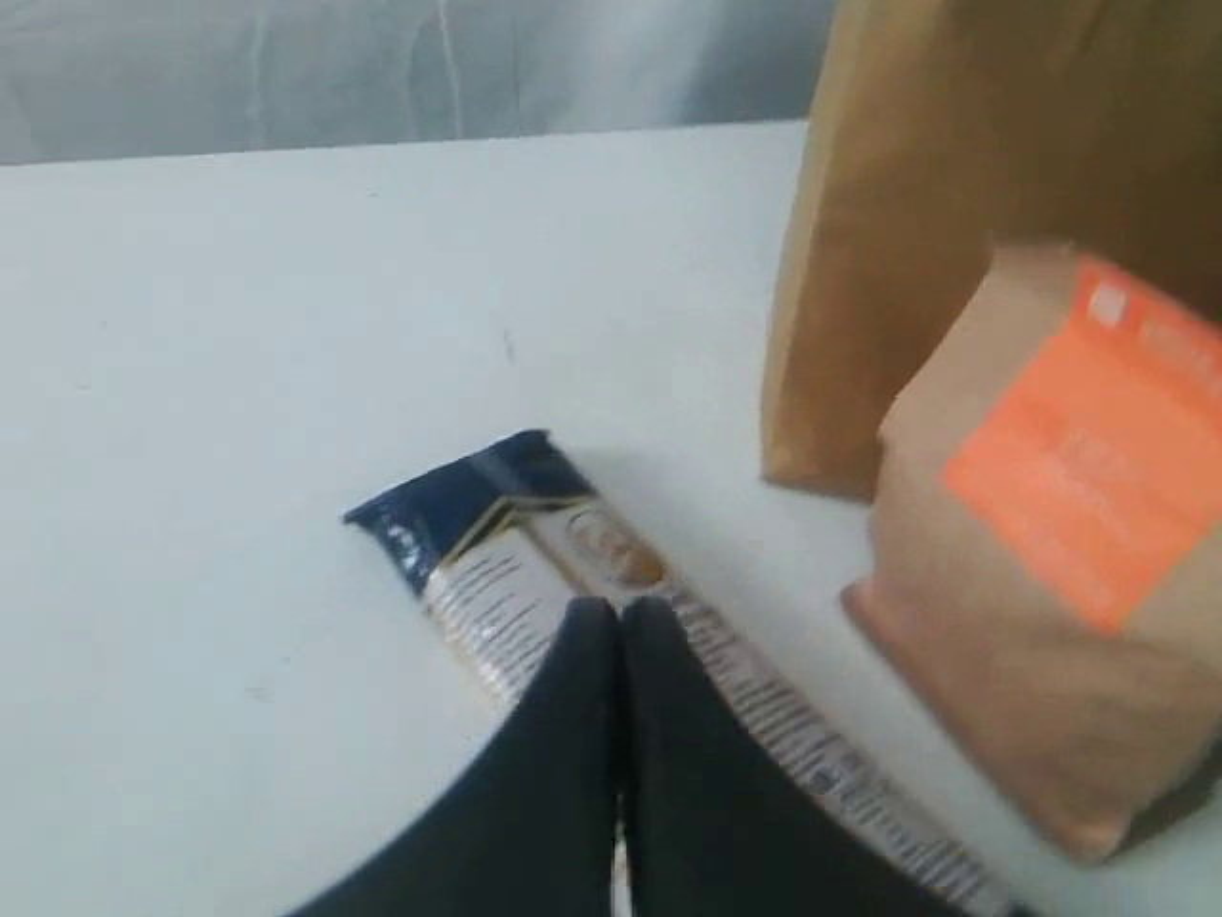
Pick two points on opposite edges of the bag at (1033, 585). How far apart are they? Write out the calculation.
Physical size ~ 18.8 cm
Opposite edges: (1033, 249), (1033, 822)
Size in pixels = 822 - 249 = 573 px
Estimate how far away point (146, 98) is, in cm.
71.1
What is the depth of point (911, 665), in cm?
34.4
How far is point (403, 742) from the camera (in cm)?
32.4
